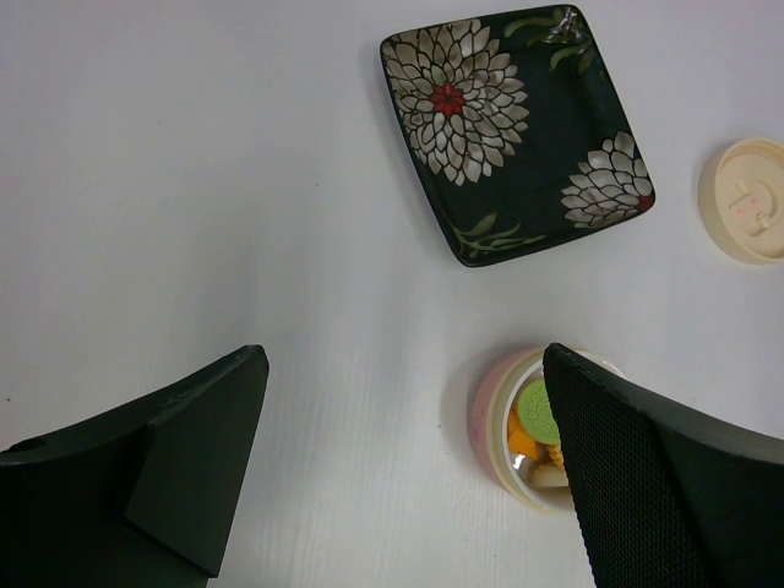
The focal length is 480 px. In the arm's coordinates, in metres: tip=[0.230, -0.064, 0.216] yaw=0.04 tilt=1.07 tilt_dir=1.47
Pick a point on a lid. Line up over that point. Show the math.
Lid: pixel (741, 183)
Spot straight below the gripper: (337, 371)
Offset right in the image ≈ 0.370 m
Offset up in the image ≈ 0.173 m
Image right, in the arm's axes = (cos(yaw), sin(yaw)) = (cos(0.04), sin(0.04)) = (0.999, 0.040)
Image up, in the arm's axes = (-sin(yaw), cos(yaw)) = (-0.040, 0.999)
Move = offset right · image right + offset up · image up = 0.370 · (0.999, 0.040) + 0.173 · (-0.040, 0.999) = (0.363, 0.188) m
New position = tip + move = (0.230, -0.064) + (0.363, 0.188) = (0.593, 0.124) m
Distance to move = √(0.363² + 0.188²) = 0.409 m
Lined up already (within 0.02 m)? 0.409 ≥ 0.02, so no
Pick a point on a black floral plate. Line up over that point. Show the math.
Black floral plate: pixel (527, 156)
Spot straight below the gripper: (337, 371)
Offset right in the image ≈ 0.150 m
Offset up in the image ≈ 0.174 m
Image right, in the arm's axes = (cos(yaw), sin(yaw)) = (cos(0.04), sin(0.04)) = (0.999, 0.040)
Image up, in the arm's axes = (-sin(yaw), cos(yaw)) = (-0.040, 0.999)
Move = offset right · image right + offset up · image up = 0.150 · (0.999, 0.040) + 0.174 · (-0.040, 0.999) = (0.143, 0.180) m
New position = tip + move = (0.230, -0.064) + (0.143, 0.180) = (0.373, 0.116) m
Distance to move = √(0.143² + 0.180²) = 0.230 m
Lined up already (within 0.02 m)? 0.230 ≥ 0.02, so no
